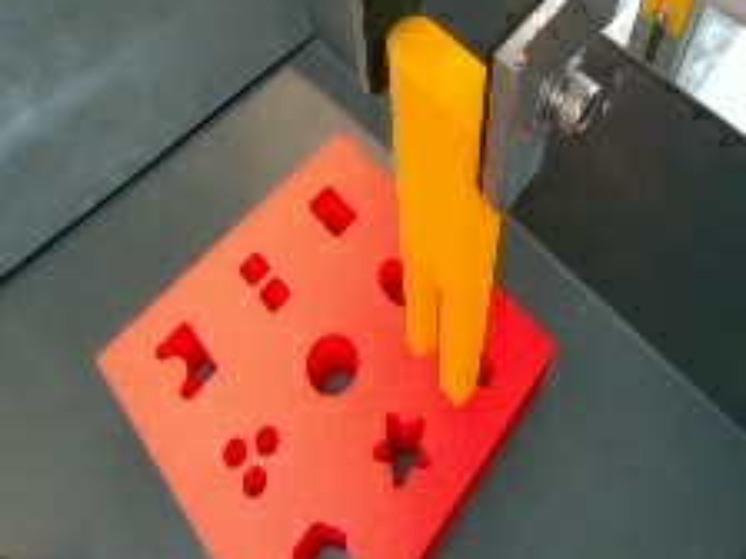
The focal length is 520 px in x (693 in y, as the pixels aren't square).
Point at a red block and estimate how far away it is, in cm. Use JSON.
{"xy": [278, 394], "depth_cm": 34.8}
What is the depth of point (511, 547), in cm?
35.5
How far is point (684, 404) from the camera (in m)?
0.41
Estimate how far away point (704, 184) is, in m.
0.35
